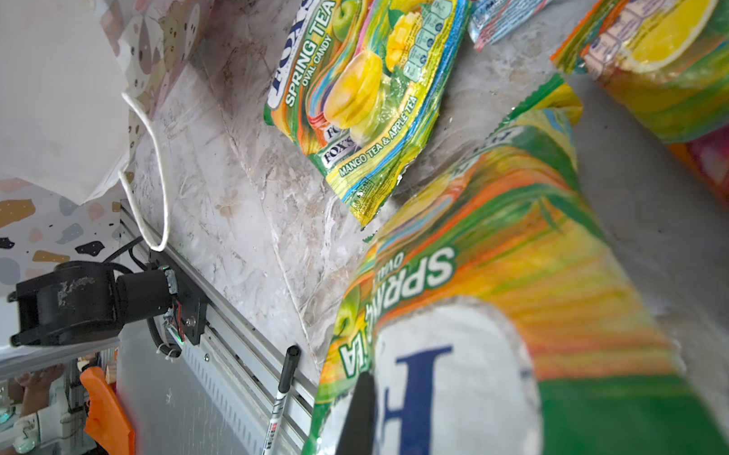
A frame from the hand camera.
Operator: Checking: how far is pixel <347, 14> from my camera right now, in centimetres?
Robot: 19.3
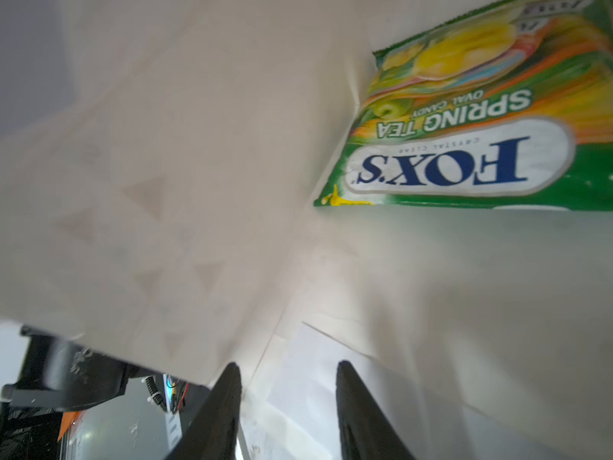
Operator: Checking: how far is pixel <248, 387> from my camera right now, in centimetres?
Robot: 14.2
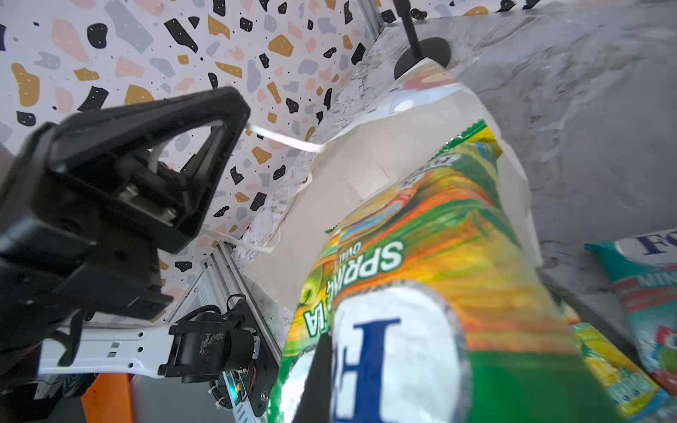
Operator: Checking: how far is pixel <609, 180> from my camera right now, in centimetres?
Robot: 26.7
